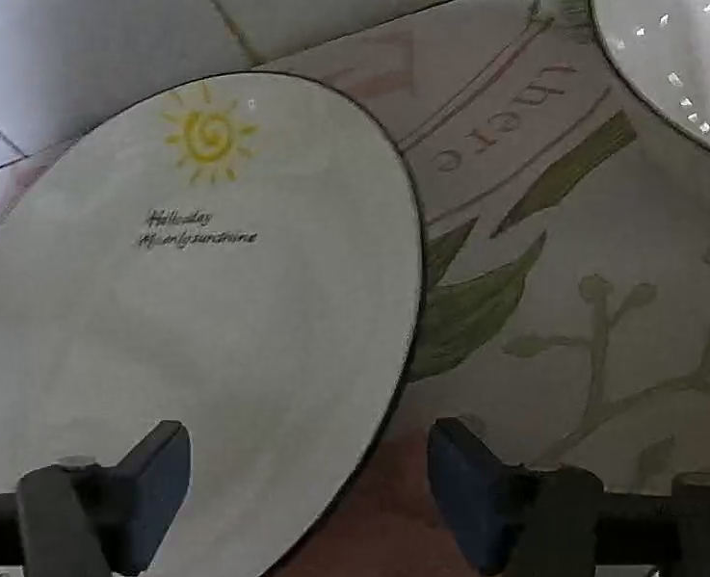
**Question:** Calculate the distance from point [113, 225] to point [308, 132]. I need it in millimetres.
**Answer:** 95 millimetres

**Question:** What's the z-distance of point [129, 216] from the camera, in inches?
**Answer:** 10.5 inches

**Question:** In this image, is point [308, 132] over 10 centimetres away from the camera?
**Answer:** Yes

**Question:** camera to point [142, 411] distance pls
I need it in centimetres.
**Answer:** 21.9 centimetres

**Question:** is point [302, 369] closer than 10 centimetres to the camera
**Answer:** No

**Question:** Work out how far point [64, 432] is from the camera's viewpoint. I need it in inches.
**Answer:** 8.9 inches

